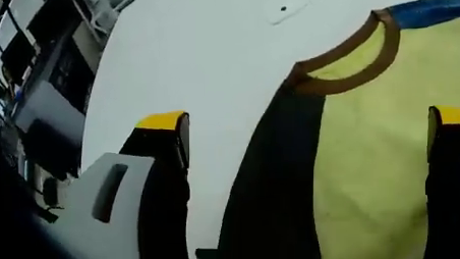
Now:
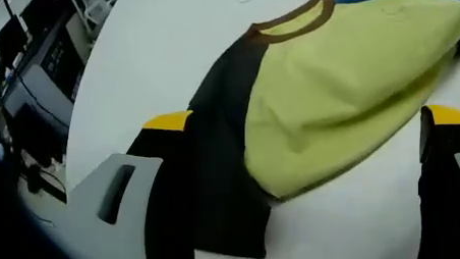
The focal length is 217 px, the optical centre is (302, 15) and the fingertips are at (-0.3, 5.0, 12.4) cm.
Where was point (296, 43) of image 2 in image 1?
[364, 94]
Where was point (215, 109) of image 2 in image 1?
[268, 187]
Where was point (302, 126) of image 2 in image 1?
[393, 221]
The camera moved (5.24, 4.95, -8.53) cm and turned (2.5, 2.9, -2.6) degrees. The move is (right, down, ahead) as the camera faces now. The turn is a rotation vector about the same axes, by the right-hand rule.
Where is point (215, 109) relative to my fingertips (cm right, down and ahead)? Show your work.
In image 1: (268, 187)
Lens distortion: too large to triangulate
Estimated depth ~ 19.7 cm
Right of the camera ~ -9.0 cm
Down from the camera ~ 9.8 cm
Offset = (right, down, depth) - fingertips = (-9.0, 9.8, 19.7) - (-0.3, 5.0, 12.4) = (-8.7, 4.8, 7.3) cm
Between the fingers? no
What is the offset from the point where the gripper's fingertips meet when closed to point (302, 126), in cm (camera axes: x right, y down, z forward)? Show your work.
In image 1: (393, 221)
Lens distortion: too large to triangulate
Estimated depth ~ 16.9 cm
Right of the camera ~ 0.1 cm
Down from the camera ~ 9.6 cm
Offset = (right, down, depth) - fingertips = (0.1, 9.6, 16.9) - (-0.3, 5.0, 12.4) = (0.4, 4.6, 4.5) cm
Between the fingers? no
